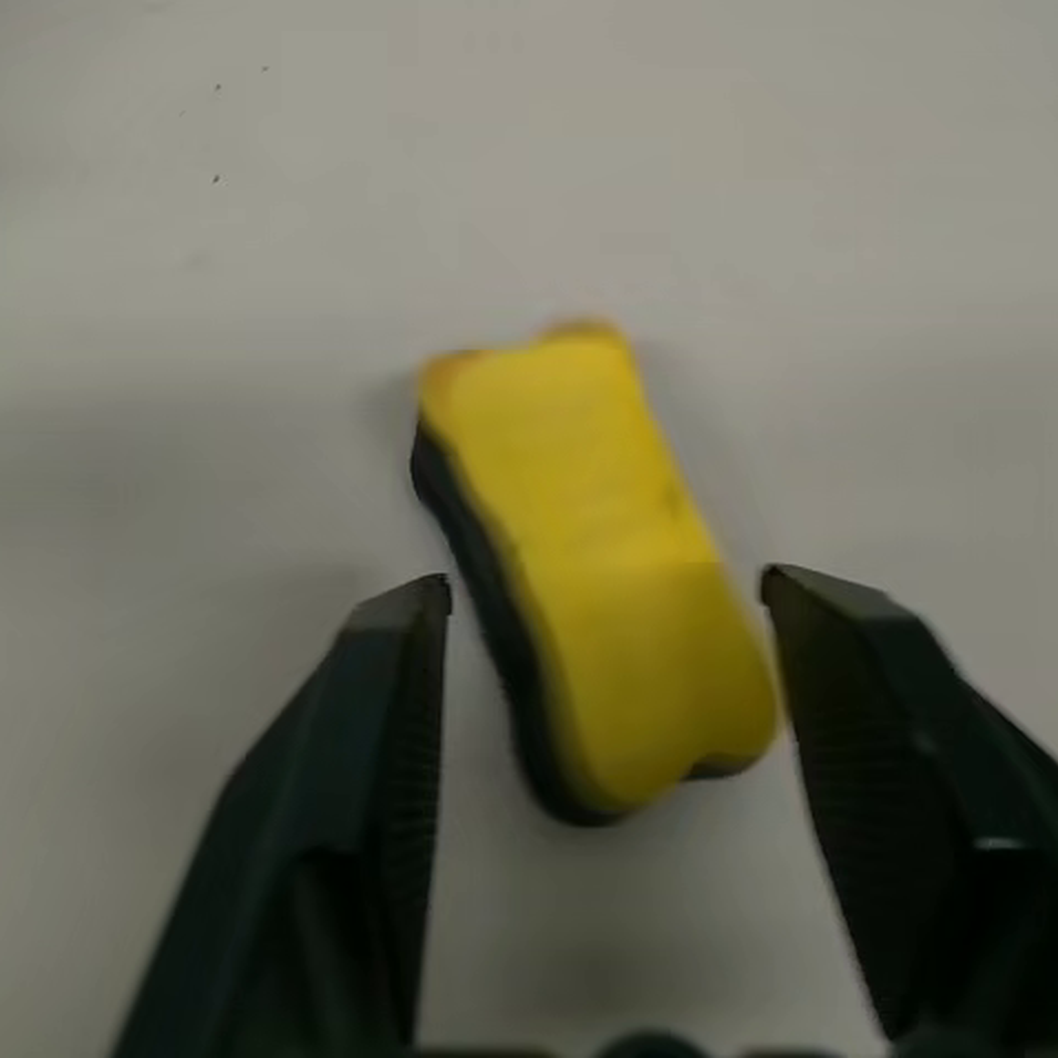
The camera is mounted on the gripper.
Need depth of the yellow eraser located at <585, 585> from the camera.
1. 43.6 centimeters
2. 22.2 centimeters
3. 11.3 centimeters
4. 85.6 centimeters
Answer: 3. 11.3 centimeters
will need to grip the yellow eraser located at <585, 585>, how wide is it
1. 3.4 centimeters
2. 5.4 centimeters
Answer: 1. 3.4 centimeters
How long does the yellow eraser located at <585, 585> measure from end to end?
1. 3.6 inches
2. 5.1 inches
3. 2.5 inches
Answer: 3. 2.5 inches
